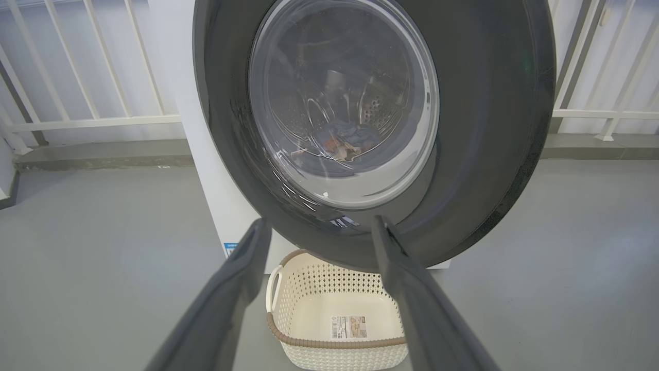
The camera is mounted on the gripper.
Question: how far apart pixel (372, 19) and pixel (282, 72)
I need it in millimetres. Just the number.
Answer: 168

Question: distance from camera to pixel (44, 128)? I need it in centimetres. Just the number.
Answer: 119.9

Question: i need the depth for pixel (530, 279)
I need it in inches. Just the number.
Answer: 24.7

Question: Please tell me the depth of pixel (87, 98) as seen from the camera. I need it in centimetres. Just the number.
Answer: 115.0

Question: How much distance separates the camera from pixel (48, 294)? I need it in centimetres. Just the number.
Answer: 61.8

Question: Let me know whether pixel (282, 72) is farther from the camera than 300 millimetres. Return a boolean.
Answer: true

